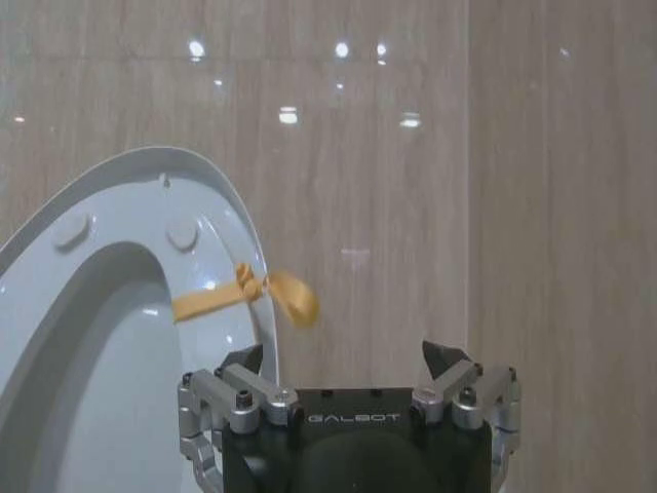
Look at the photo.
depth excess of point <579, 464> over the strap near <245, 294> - 6.7 centimeters
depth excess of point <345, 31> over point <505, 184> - 10.3 centimeters
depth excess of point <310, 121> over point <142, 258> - 29.0 centimeters
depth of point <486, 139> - 65.5 centimeters
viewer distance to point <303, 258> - 65.4 centimeters
